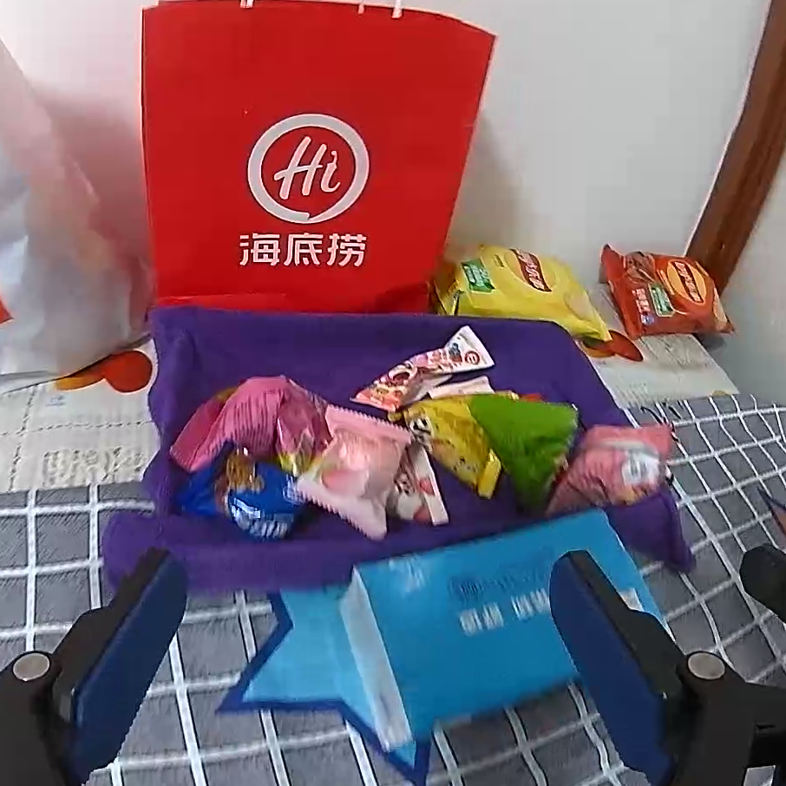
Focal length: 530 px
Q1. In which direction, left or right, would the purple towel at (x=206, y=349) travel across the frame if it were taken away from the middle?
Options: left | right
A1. left

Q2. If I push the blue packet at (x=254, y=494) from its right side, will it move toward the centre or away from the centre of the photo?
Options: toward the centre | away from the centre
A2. away from the centre

